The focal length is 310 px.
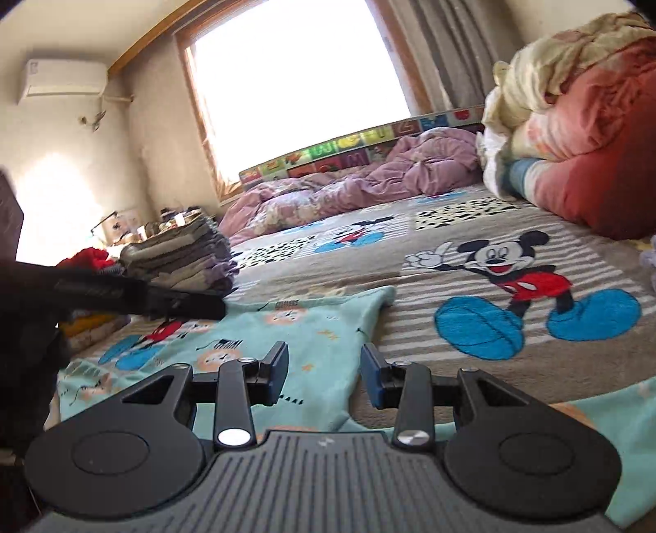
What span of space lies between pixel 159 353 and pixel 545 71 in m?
0.781

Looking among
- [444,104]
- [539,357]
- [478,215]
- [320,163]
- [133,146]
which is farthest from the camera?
[133,146]

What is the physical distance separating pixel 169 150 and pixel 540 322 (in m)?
2.502

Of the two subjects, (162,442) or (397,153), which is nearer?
(162,442)

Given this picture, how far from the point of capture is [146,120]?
1980 millimetres

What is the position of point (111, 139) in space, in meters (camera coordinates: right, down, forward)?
(-1.729, -1.117, 1.854)

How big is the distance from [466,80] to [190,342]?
1.777 m

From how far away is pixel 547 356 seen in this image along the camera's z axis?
172mm

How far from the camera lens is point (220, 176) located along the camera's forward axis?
2.008m

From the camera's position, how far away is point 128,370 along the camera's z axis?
345mm

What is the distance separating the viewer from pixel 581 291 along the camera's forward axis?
223 millimetres

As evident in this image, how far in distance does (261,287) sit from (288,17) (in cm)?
203.7

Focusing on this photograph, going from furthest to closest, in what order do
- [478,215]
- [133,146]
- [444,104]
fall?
[133,146], [444,104], [478,215]

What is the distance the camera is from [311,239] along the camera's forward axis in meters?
0.871

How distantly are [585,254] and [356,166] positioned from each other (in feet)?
5.039

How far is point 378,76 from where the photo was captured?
157.9 centimetres

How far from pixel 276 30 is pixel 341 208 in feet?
4.688

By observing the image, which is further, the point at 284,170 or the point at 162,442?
the point at 284,170

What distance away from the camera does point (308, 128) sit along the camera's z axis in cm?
177.9

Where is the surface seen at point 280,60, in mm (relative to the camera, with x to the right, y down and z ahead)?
(-290, -1445, 1651)

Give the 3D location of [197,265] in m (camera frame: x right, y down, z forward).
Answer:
(-0.275, -0.025, 0.623)

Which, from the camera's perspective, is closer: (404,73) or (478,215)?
(478,215)

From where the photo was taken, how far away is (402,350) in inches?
9.79
